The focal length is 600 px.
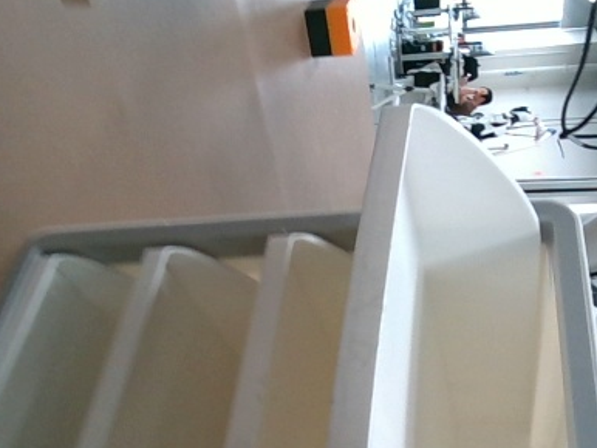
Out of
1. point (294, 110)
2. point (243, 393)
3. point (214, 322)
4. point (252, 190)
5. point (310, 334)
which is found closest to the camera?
point (243, 393)

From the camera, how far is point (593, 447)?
19.7cm

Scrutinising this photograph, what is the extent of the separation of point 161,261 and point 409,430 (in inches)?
5.71

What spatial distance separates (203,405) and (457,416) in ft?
0.473

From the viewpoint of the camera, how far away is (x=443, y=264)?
0.282 meters

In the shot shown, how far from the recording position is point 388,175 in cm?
21.2

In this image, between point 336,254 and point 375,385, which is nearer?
point 375,385

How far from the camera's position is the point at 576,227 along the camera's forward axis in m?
0.259

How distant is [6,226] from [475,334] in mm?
251

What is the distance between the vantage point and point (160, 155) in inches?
19.45

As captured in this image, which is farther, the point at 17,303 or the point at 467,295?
the point at 17,303

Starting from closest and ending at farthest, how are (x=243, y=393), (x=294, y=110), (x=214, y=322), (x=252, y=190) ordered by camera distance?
1. (x=243, y=393)
2. (x=214, y=322)
3. (x=252, y=190)
4. (x=294, y=110)

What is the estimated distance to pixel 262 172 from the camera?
72.1 cm

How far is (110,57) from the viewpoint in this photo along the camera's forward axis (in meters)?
0.440

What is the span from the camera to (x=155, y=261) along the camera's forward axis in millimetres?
305

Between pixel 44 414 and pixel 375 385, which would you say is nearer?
pixel 375 385

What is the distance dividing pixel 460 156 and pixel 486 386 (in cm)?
14.0

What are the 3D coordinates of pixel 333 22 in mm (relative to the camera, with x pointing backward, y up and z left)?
(-914, 295, -54)

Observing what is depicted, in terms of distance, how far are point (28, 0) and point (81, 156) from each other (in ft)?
0.292

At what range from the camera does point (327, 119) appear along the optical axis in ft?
3.487

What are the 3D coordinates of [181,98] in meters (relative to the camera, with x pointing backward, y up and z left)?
(-0.537, 0.105, 0.096)

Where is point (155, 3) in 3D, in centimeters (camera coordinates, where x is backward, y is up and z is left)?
(-50.5, 17.0, 10.9)

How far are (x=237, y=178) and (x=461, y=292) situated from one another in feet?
1.303
